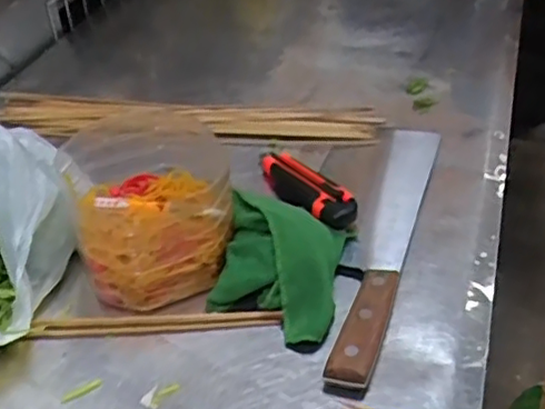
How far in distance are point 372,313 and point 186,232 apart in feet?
0.520

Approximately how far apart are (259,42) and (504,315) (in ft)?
2.445

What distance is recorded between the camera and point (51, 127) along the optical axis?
73.1 cm

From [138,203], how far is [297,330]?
6.53 inches

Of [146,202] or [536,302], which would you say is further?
[536,302]

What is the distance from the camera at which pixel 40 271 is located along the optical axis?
0.545 m

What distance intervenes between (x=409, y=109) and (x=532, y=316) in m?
0.771

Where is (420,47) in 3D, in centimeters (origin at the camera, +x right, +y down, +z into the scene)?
(18.2, -19.2, 83.6)

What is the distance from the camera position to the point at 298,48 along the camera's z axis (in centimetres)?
88.0

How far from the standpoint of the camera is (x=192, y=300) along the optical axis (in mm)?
549

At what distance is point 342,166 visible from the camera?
67.7 cm

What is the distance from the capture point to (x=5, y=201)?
528 mm

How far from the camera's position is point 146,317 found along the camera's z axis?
1.784 ft

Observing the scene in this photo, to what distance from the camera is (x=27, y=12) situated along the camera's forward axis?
0.847 m

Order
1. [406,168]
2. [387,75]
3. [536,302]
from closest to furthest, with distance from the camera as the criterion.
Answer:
1. [406,168]
2. [387,75]
3. [536,302]

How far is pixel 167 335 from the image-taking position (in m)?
0.529

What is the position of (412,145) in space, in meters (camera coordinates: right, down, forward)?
(0.144, -0.061, 0.704)

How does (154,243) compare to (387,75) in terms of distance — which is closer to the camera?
(154,243)

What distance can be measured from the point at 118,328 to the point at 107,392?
6.2cm

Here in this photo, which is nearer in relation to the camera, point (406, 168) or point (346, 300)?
point (346, 300)

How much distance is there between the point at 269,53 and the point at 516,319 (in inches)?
29.72

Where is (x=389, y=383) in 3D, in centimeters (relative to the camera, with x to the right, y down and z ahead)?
(8.4, 12.9, 48.5)

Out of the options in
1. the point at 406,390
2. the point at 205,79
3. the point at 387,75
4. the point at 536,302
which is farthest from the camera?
the point at 536,302
